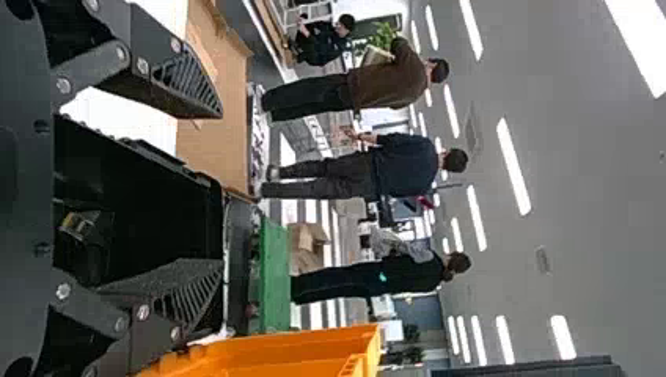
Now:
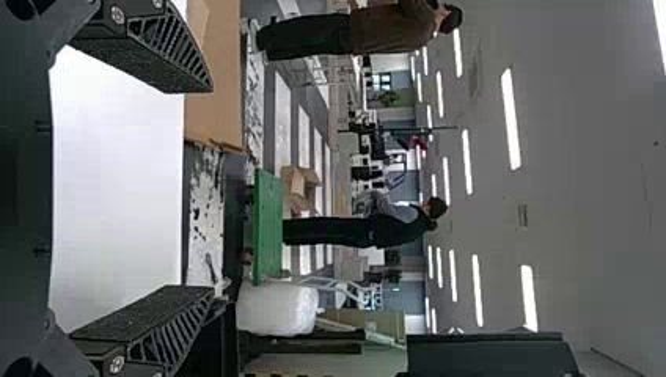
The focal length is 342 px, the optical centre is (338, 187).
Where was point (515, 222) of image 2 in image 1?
[536, 268]
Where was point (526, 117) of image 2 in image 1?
[528, 160]
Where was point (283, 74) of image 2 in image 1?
[288, 136]
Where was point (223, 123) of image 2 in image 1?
[229, 169]
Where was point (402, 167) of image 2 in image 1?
[412, 234]
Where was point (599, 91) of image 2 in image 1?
[592, 120]
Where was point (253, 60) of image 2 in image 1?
[259, 120]
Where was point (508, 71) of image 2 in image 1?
[502, 121]
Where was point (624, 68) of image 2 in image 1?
[611, 94]
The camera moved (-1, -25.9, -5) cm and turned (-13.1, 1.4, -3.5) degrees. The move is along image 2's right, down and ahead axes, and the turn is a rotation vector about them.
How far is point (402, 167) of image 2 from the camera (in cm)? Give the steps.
Same point in image 1: (412, 234)
Lens distortion: small
Without the rotation = (412, 234) rotated by (13.1, -1.4, 3.5) degrees = (402, 160)
Parallax in y = 160 − 167 = -7 px, too small to triangulate
Depth ≈ 950.2 cm
